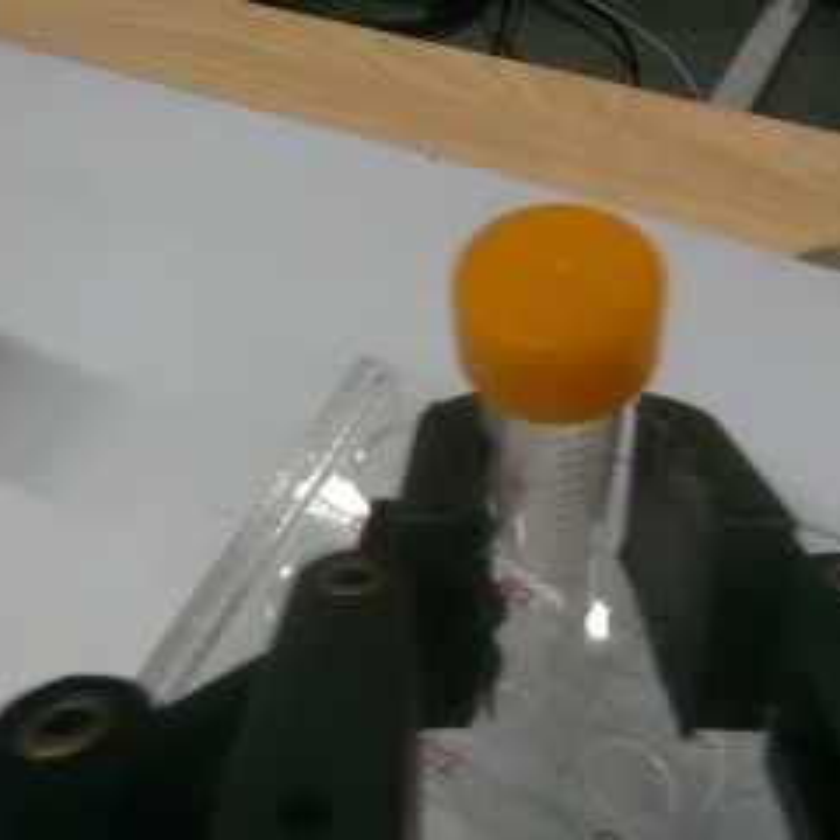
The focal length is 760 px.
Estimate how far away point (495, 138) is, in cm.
31.1
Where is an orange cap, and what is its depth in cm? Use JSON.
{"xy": [554, 271], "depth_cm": 7.2}
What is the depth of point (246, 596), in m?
0.105
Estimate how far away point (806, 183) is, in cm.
28.6
